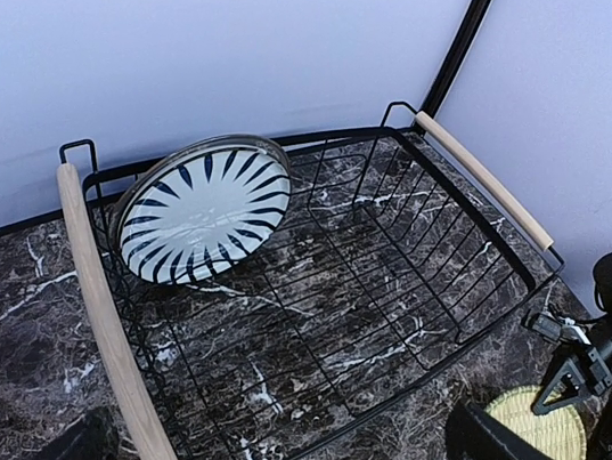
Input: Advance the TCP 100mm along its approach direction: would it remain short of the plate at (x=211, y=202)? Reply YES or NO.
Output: YES
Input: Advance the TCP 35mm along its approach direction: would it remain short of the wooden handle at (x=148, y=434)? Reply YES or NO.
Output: YES
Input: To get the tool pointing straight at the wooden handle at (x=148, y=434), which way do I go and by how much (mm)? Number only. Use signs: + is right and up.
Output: [-68, -84]
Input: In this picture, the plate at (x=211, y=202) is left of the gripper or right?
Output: left
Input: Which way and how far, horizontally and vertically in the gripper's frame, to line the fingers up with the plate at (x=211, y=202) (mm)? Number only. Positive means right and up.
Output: [-70, -58]
